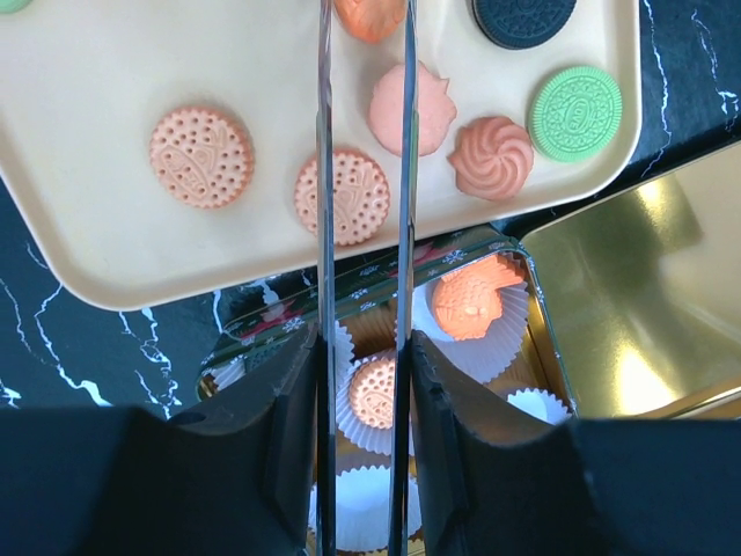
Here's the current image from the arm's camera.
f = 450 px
- Find the swirl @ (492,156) in the camera frame (x right, y down, z forward) and report its coordinates in mm.
= (58, -61, 219)
